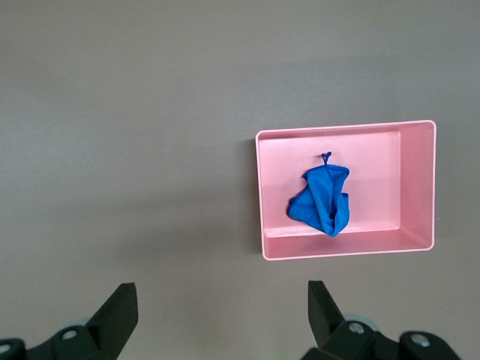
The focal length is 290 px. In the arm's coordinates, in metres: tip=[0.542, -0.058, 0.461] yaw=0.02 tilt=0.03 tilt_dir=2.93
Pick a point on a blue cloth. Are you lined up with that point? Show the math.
Blue cloth: at (320, 205)
Spot straight below the gripper: (241, 185)
Error right in the picture ≈ 0.155 m
Error up in the picture ≈ -0.034 m
Picture right, in the arm's axes = (cos(yaw), sin(yaw)) = (cos(0.02), sin(0.02)) = (1.000, 0.020)
Picture up, in the arm's axes = (-sin(yaw), cos(yaw)) = (-0.020, 1.000)
Move = error right · picture right + error up · picture up = 0.155 · (1.000, 0.020) + (-0.034) · (-0.020, 1.000) = (0.156, -0.031) m
New position = tip + move = (0.542, -0.058) + (0.156, -0.031) = (0.698, -0.089) m
Distance to move = √(0.156² + (-0.031)²) = 0.159 m
Lined up (within 0.02 m)? 0.159 ≥ 0.02, so no
